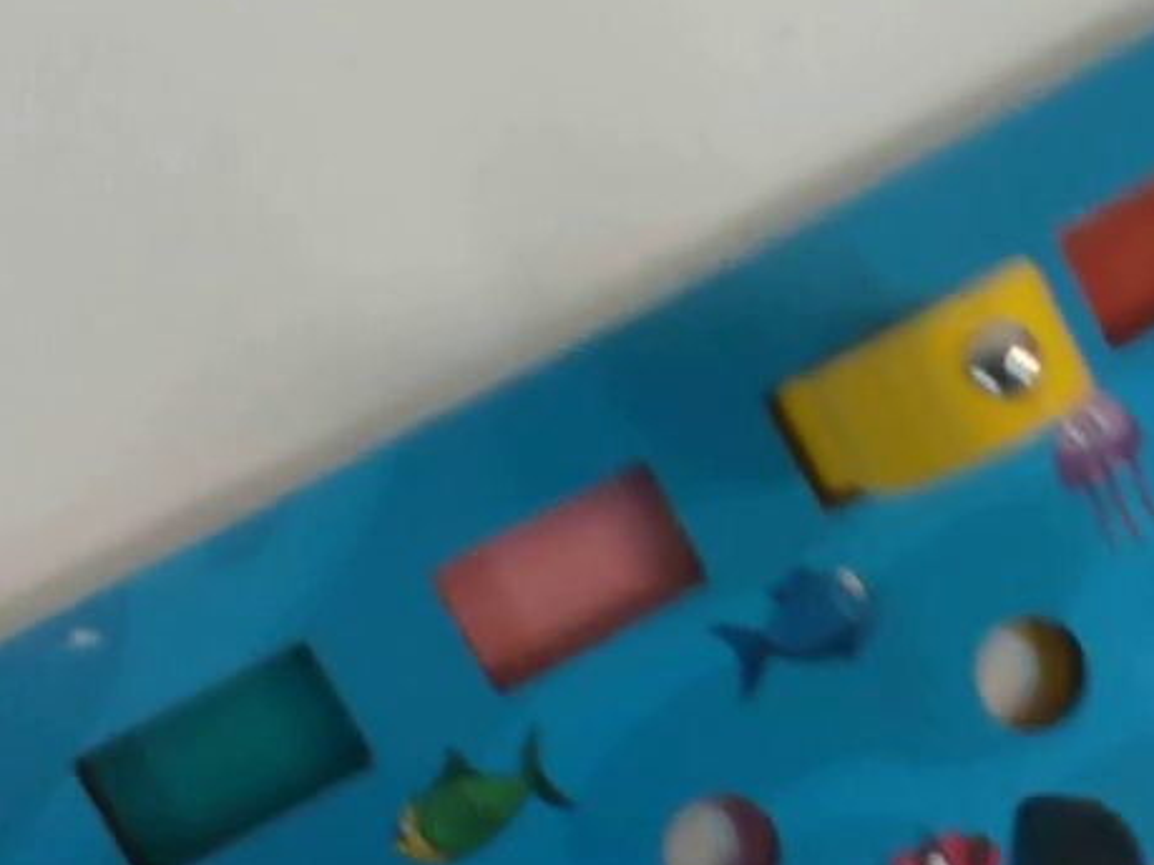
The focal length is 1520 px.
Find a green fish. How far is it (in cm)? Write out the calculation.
Pixel: (466, 803)
Edges: (398, 833), (542, 762)
Size in the image = √((542 - 398)² + (833 - 762)²) = 161 px
Actual size ≈ 1.7 cm
Depth = focal length × actual size / size in the image = 1520 × 1.7 / 161 = 16.0 cm
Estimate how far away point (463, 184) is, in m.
0.176
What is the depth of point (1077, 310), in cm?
17.8
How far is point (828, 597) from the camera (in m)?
0.175
